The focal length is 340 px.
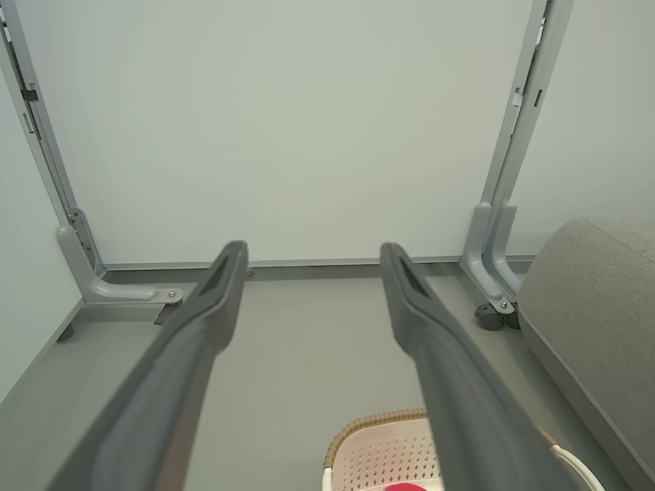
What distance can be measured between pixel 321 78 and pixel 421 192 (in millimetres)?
348

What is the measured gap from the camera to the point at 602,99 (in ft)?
2.416

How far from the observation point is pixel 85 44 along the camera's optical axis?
1.818ft

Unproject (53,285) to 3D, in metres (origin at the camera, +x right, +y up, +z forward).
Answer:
(-0.526, -0.078, 0.600)

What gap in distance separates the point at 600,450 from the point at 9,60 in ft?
4.031

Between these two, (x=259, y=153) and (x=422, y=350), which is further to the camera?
(x=259, y=153)

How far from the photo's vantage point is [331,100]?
2.195 feet

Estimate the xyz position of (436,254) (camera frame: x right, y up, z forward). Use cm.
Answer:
(28.8, -2.3, 90.7)

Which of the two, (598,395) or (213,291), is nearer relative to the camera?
(213,291)

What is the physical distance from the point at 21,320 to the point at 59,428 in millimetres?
201

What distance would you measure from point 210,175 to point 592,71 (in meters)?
0.841

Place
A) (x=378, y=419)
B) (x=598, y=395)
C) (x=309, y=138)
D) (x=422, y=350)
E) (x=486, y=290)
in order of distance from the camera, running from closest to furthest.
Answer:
(x=422, y=350)
(x=378, y=419)
(x=598, y=395)
(x=309, y=138)
(x=486, y=290)

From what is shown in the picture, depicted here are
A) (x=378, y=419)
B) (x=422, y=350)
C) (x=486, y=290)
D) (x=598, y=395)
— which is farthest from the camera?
(x=486, y=290)

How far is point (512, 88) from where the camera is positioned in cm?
70.5

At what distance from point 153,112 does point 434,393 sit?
2.409 feet

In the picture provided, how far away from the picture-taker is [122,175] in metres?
0.690

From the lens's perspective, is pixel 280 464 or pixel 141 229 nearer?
pixel 280 464

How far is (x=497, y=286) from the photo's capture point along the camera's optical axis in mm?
847

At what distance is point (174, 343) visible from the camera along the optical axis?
66mm

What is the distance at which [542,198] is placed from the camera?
0.852 m

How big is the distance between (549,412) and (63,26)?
112.3 centimetres

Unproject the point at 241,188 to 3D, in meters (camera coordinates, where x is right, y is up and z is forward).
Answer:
(-0.192, 0.130, 0.743)

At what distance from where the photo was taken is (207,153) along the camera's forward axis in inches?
27.19
